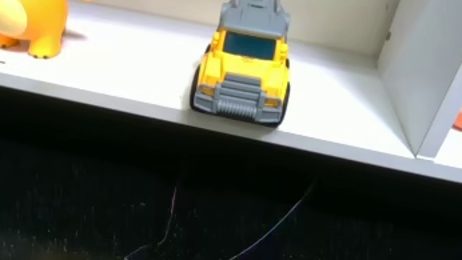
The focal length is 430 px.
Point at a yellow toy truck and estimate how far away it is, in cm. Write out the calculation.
Pixel: (241, 84)
Opposite edges: (209, 47), (289, 63)
Apparent span = √((289 - 209)² + (63 - 47)²) = 82 px
Physical span ≈ 5.1 cm
Depth = focal length × physical span / apparent span = 430 × 5.1 / 82 = 26.7 cm
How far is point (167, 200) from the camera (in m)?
0.364
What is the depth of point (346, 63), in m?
0.417
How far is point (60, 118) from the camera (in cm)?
45.2
